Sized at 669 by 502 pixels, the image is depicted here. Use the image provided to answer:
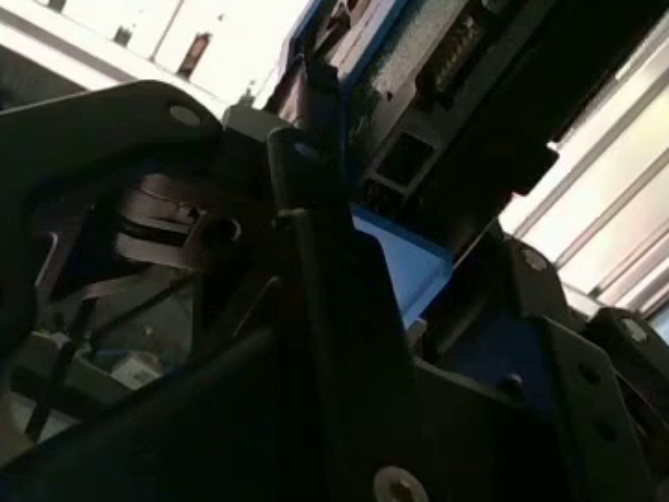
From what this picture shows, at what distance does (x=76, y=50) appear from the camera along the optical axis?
0.420 metres

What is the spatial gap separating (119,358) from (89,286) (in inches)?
67.31

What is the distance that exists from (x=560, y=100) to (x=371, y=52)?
43mm

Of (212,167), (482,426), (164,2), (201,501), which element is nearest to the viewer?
(201,501)

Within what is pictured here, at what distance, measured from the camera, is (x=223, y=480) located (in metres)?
0.068

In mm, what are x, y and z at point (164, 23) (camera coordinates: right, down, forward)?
(-97, -130, 410)

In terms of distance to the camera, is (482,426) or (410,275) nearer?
(482,426)

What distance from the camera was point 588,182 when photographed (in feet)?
1.534

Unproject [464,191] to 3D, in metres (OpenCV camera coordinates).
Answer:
(0.022, -0.010, 0.124)

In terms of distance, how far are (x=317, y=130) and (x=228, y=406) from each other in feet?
0.203

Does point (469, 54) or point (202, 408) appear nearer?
point (202, 408)

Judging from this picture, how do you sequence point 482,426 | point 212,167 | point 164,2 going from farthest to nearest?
point 164,2, point 212,167, point 482,426

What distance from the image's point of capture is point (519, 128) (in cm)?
11.6

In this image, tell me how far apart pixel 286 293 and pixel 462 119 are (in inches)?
1.85

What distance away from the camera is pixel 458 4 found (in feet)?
0.376

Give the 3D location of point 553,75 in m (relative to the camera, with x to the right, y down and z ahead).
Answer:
(0.033, -0.027, 0.111)

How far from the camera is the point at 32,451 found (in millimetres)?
63

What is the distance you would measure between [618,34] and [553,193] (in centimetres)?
38.1

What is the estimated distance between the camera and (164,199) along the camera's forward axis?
107 millimetres

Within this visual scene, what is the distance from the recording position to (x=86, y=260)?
10.2cm

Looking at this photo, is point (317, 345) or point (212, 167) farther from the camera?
point (212, 167)

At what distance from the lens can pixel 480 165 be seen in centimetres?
12.1

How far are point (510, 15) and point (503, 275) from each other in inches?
1.64
